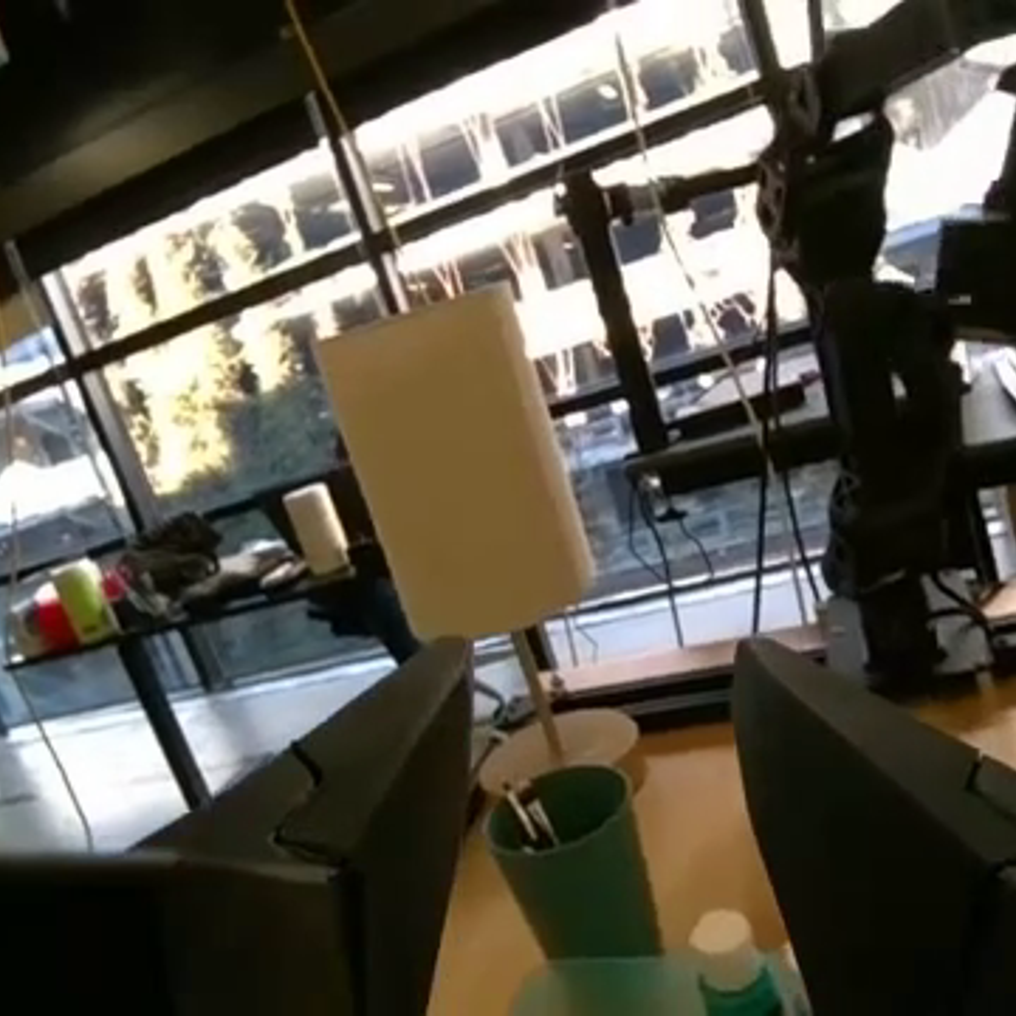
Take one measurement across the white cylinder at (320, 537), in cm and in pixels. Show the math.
Actual size ≈ 22.0 cm
Opposite edges: (303, 490), (334, 572)
Size in the image = sqrt((334 - 303)^2 + (572 - 490)^2) = 88 px
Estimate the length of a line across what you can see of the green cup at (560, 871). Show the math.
Actual size ≈ 7.2 cm
Opposite edges: (508, 882), (640, 855)
Size in the image = sqrt((640 - 508)^2 + (882 - 855)^2) = 135 px
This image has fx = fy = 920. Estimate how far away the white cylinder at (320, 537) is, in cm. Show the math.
Distance = focal length * actual size / size in the image = 920 * 22.0 / 88 = 230.0 cm
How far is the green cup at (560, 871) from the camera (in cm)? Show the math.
Distance = focal length * actual size / size in the image = 920 * 7.2 / 135 = 49.1 cm
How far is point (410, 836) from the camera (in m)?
0.073
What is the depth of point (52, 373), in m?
3.994
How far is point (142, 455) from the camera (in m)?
4.027
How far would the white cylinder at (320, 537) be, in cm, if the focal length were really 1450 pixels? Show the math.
Distance = focal length * actual size / size in the image = 1450 * 22.0 / 88 = 362.5 cm
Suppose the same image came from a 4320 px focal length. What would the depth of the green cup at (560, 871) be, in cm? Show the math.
Distance = focal length * actual size / size in the image = 4320 * 7.2 / 135 = 230.4 cm
